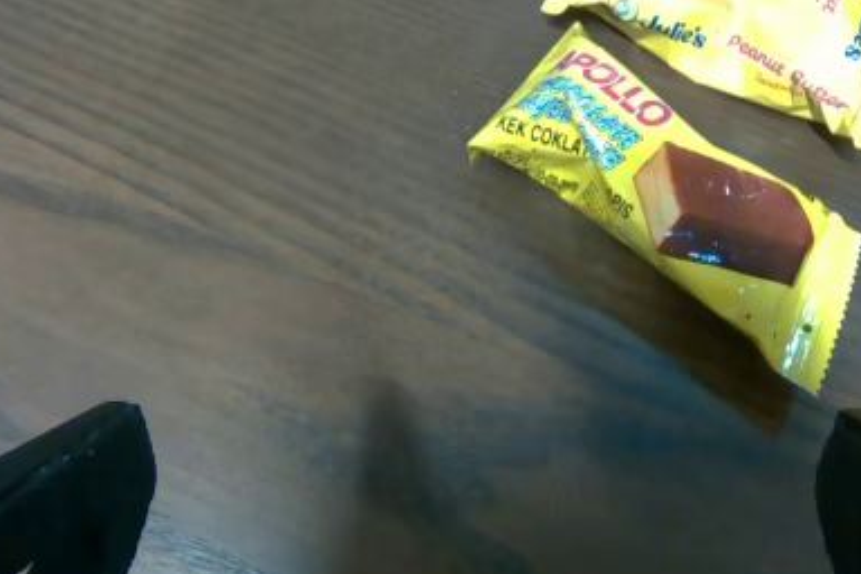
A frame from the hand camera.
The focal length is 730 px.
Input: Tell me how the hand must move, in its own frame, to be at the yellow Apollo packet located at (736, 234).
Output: right: 6.6 centimetres, down: 2.1 centimetres, forward: 9.1 centimetres
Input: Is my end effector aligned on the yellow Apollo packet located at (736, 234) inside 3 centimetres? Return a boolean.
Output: false
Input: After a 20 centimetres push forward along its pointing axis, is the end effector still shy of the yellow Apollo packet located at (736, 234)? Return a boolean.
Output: false
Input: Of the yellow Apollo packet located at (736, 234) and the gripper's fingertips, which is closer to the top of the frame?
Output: the yellow Apollo packet located at (736, 234)
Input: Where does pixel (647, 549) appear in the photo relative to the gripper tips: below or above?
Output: below
